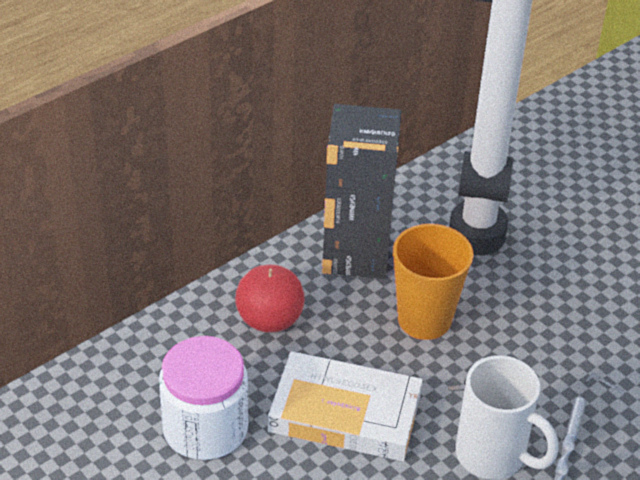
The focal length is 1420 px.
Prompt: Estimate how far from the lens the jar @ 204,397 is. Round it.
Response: 1.4 m.

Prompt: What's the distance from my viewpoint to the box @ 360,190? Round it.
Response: 1.5 m.

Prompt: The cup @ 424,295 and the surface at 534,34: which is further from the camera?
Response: The surface at 534,34.

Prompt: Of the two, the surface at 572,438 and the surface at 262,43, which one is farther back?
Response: The surface at 262,43.

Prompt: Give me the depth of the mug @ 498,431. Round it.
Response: 1.4 m.

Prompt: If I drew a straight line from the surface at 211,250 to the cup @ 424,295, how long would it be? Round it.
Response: 0.6 m.

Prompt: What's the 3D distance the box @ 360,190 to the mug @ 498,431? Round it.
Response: 0.3 m.

